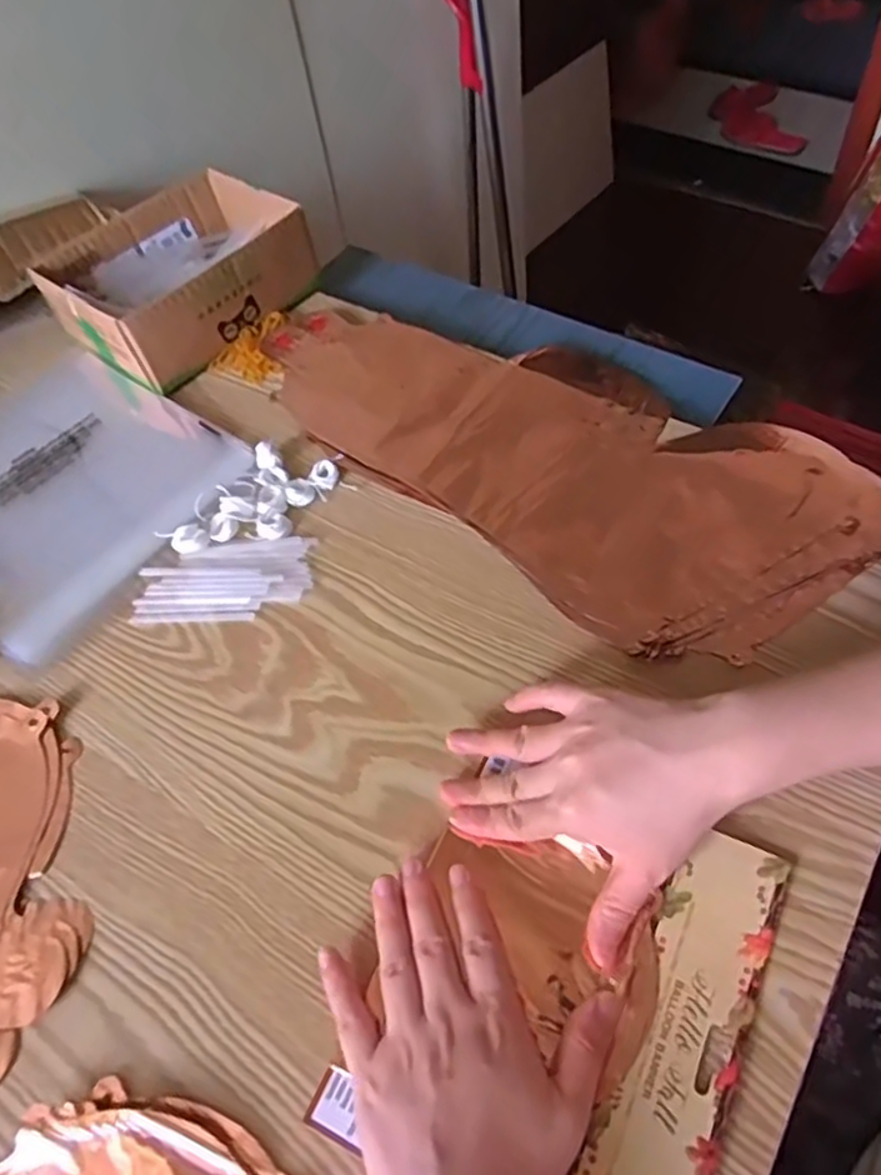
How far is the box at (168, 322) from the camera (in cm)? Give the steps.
Endpoints: (79, 343), (292, 200)
True size ≈ 21.0 cm
Apparent size = √((292 − 79)² + (343 − 200)²) = 257 px
Focal length ≈ 770 px
Depth = focal length × true size / apparent size = 770 × 21.0 / 257 = 62.9 cm
